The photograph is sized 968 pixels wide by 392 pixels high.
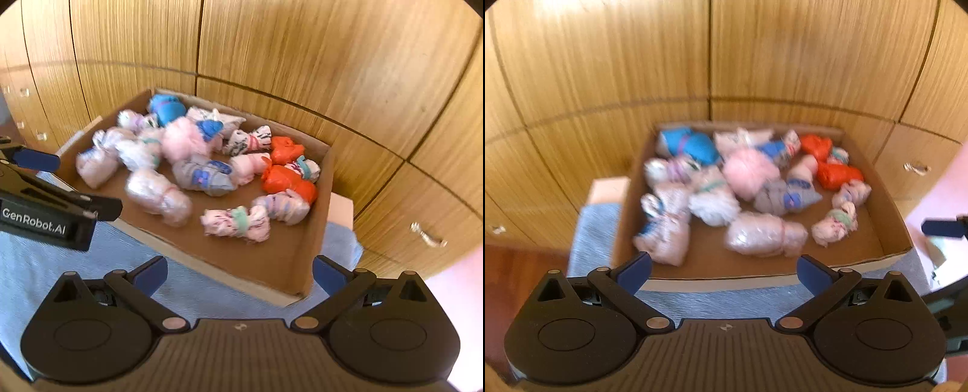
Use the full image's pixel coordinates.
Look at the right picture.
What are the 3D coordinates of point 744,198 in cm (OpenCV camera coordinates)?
(1.9, -0.6, 26.0)

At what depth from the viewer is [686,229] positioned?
22.0cm

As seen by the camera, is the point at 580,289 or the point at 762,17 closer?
the point at 580,289

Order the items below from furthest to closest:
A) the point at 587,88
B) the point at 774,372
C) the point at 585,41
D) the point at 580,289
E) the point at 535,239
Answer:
the point at 535,239
the point at 587,88
the point at 585,41
the point at 580,289
the point at 774,372

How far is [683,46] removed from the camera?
0.214 meters

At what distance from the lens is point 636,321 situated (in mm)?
58

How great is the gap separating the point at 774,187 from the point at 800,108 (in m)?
0.139

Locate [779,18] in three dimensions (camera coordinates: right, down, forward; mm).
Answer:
(59, -211, 188)

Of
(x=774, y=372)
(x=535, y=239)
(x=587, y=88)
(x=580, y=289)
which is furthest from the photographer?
(x=535, y=239)

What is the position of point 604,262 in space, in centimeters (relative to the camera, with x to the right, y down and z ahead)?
(-14.4, 6.9, 22.9)

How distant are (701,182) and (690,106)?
117mm

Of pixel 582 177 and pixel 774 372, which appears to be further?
pixel 582 177

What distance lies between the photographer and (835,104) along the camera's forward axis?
288mm

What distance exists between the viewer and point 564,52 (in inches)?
7.14

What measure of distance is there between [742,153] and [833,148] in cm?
16.5

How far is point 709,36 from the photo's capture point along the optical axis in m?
0.207

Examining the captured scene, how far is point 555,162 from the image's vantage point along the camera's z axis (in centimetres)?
33.1

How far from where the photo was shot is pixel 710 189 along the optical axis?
24.3 cm

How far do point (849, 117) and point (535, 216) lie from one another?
0.784 metres

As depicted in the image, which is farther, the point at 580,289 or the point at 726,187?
the point at 726,187

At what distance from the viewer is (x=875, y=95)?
10.59 inches

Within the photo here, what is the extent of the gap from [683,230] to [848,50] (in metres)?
0.304

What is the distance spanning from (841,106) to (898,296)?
1.018 ft
